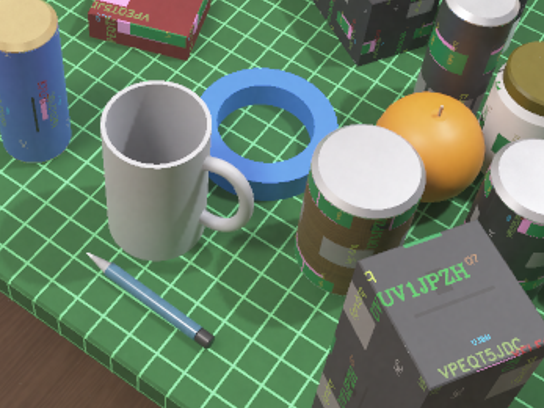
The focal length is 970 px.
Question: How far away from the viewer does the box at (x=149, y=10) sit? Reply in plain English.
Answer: Looks like 79.1 centimetres.

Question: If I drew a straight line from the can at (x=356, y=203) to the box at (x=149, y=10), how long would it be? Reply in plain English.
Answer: About 28.9 centimetres.

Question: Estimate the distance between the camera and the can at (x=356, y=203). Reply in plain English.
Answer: Depth: 60.6 centimetres.

